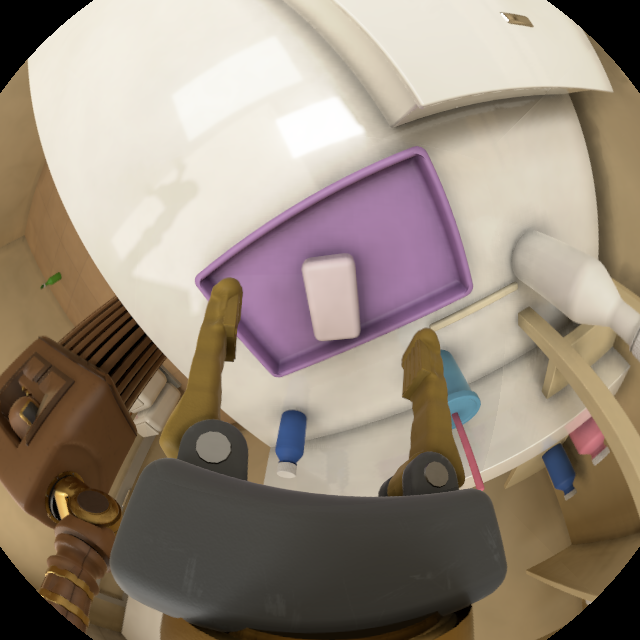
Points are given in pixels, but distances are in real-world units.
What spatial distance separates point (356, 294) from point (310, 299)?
0.146 feet

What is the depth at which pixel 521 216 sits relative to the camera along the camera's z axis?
0.189 meters

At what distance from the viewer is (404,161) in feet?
0.567

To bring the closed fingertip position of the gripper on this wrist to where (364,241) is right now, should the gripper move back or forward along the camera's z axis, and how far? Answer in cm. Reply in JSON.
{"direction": "forward", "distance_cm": 8.2}

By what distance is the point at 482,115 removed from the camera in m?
0.137

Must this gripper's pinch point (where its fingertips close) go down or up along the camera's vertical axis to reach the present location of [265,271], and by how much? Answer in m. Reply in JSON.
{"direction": "up", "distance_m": 0.052}

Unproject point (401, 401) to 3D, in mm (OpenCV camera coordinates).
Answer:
(131, 131, 350)

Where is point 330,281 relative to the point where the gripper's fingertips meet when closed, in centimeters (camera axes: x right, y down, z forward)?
(0.4, -3.7, 7.9)

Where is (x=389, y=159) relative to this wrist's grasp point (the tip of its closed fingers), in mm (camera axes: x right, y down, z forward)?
(52, -134, 22)

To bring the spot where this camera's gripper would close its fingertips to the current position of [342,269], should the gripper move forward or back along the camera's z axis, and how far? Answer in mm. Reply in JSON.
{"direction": "forward", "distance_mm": 72}

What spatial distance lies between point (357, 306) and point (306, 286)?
54mm

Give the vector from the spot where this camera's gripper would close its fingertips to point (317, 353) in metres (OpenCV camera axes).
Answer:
(-0.008, 0.038, 0.141)

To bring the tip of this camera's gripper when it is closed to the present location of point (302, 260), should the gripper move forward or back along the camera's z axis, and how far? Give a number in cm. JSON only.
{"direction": "forward", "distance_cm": 9.6}

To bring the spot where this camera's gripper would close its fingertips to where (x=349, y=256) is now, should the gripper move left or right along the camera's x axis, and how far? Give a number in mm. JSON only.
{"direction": "right", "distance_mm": 22}

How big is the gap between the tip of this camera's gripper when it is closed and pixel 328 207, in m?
0.126

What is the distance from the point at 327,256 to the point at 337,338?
0.086m

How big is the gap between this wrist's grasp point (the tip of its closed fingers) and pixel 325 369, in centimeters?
19.3

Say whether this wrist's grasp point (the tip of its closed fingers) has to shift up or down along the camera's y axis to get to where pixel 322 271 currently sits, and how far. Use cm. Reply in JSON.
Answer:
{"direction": "up", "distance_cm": 4.5}

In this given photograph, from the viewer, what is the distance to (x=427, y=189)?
0.184m

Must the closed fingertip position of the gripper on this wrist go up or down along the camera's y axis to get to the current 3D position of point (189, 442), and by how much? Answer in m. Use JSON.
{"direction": "down", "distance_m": 0.029}
